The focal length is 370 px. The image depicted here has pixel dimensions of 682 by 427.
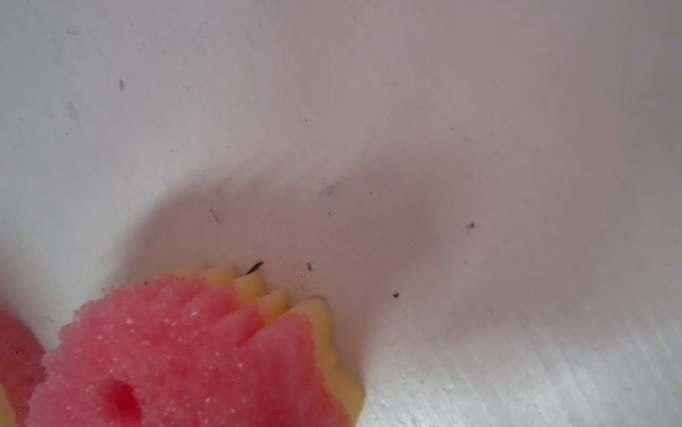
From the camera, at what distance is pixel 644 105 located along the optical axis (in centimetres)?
10.3

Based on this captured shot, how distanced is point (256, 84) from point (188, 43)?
1.14 inches

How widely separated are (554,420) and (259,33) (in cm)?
15.0

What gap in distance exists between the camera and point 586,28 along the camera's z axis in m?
0.105

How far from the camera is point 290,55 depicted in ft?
0.407

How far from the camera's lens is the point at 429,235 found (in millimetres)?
118

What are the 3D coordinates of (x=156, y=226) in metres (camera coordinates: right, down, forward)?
(-0.070, 0.005, 0.138)

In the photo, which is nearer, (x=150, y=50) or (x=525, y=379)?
(x=525, y=379)

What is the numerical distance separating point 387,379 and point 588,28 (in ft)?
0.375

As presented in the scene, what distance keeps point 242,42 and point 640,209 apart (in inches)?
5.13

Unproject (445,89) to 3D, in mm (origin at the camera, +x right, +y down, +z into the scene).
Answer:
(31, -34, 114)

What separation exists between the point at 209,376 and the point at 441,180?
0.086 m

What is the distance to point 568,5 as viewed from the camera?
0.348 feet

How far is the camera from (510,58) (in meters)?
0.110

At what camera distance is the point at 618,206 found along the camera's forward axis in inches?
4.15

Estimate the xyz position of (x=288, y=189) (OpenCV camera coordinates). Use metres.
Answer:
(-0.018, -0.007, 0.127)

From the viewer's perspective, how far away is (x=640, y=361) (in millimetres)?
105

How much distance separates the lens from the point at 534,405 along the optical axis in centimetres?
11.3

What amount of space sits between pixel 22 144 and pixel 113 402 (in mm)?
109

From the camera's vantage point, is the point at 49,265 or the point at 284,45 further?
the point at 49,265
